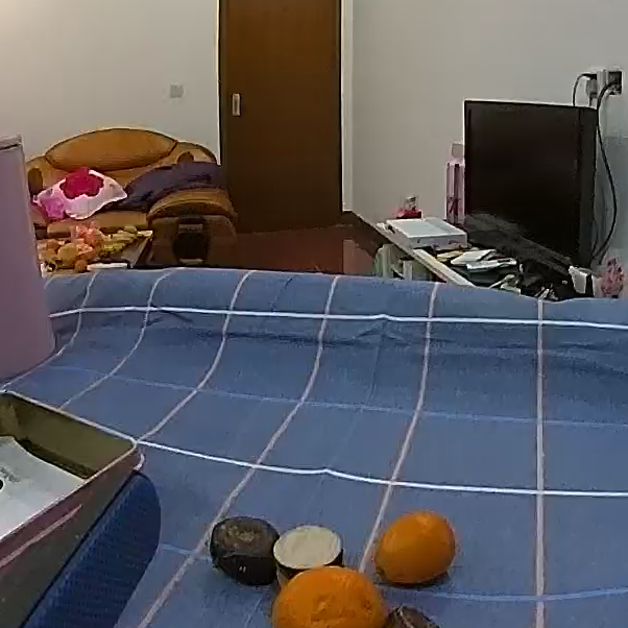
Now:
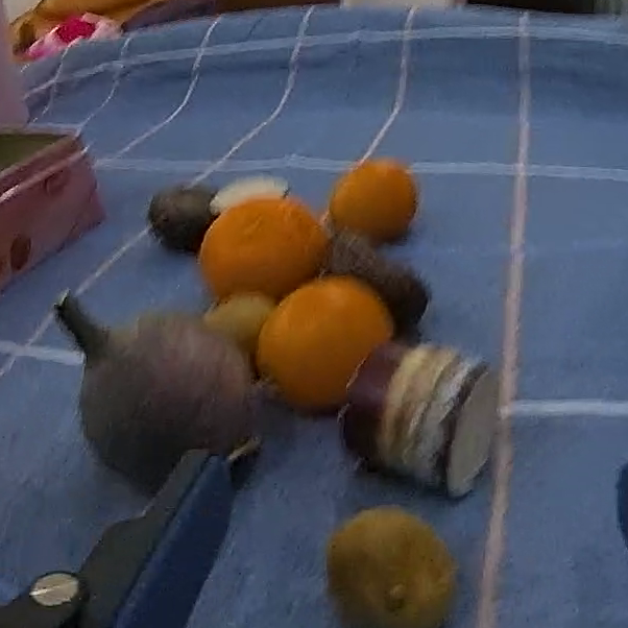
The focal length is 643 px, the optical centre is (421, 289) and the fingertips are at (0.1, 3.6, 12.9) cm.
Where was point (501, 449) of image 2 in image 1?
out of view
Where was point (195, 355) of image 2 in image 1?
out of view
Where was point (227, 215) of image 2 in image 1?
[298, 582]
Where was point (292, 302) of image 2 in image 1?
out of view
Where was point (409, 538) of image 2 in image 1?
out of view
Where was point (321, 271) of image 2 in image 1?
out of view
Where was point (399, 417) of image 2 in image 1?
out of view
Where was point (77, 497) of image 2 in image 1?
out of view
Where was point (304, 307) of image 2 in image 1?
out of view
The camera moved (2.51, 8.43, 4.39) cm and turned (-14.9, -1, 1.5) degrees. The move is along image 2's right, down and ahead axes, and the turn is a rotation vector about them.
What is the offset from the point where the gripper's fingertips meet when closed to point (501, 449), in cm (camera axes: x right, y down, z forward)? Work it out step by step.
In image 1: out of view, so can't triangulate
Estimated depth ≈ 16.7 cm
Right of the camera = (x - centre x) × depth / focal length = (501 - 421) × 16.7 / 643 = 2.1 cm
Down from the camera = (y - centre y) × depth / focal length = (449 - 289) × 16.7 / 643 = 4.2 cm
Offset = (right, down, depth) - fingertips = (2.1, 4.2, 16.7) - (0.1, 3.6, 12.9) = (2.0, 0.6, 3.8) cm
Is that point where the fingertips would close? no
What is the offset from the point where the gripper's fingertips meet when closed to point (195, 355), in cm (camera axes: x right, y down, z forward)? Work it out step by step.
In image 1: out of view, so can't triangulate
Estimated depth ≈ 14.5 cm
Right of the camera ≈ -5.3 cm
Down from the camera ≈ 1.6 cm
Offset = (right, down, depth) - fingertips = (-5.3, 1.6, 14.5) - (0.1, 3.6, 12.9) = (-5.4, -2.0, 1.6) cm
Is that point where the fingertips would close? no
